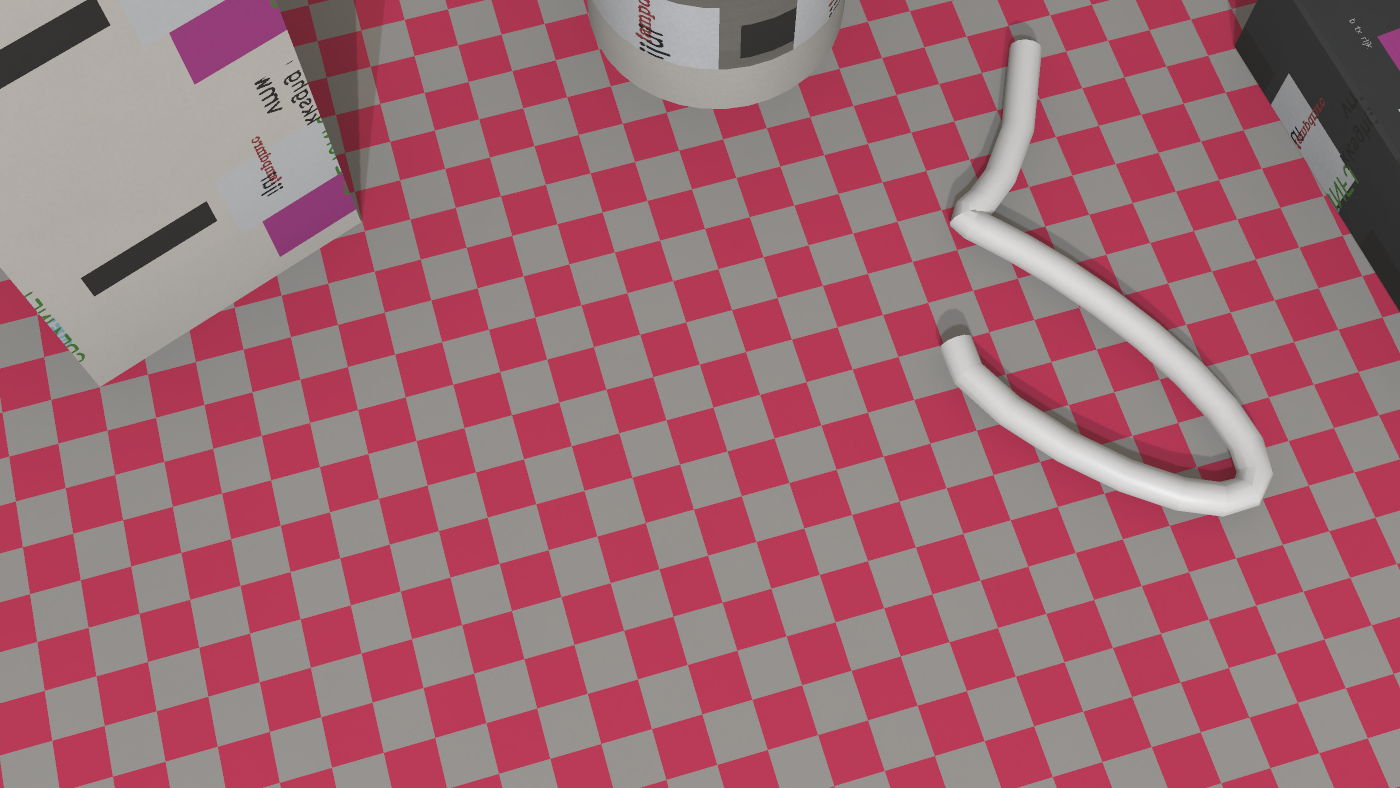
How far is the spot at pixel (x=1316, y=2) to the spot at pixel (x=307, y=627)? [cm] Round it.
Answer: 23 cm
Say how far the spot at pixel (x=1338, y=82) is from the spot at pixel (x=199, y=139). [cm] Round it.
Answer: 21 cm
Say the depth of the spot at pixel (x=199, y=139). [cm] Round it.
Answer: 30 cm
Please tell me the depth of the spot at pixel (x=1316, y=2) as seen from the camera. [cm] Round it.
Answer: 34 cm
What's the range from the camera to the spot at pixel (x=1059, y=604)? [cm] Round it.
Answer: 32 cm
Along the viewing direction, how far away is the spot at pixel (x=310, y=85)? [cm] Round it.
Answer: 36 cm
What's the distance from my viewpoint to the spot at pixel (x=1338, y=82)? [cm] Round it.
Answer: 33 cm
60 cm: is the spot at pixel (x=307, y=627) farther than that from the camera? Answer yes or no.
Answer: no
